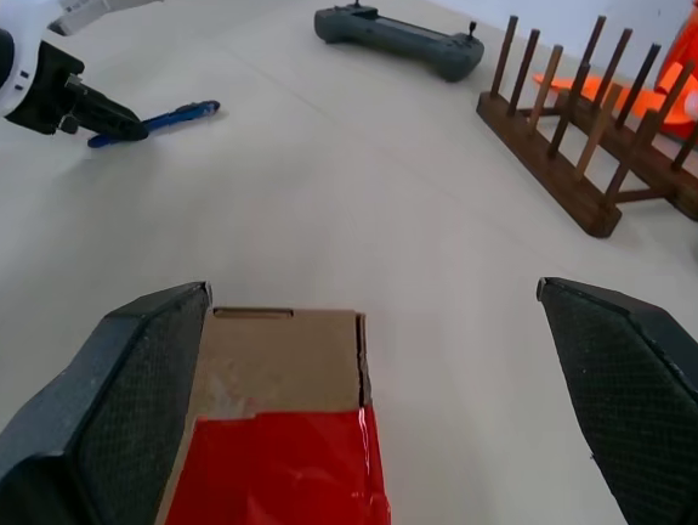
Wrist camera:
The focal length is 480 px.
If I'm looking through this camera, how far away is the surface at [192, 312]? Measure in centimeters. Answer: About 9.6 cm from the camera.
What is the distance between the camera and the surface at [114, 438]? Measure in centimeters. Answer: The depth is 6.2 cm.
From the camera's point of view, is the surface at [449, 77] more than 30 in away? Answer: no
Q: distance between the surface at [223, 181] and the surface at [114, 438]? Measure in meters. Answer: roughly 0.329 m
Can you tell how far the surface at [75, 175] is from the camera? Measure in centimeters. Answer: Roughly 36.7 cm from the viewpoint.
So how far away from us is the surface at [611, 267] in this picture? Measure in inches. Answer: The depth is 13.1 in.
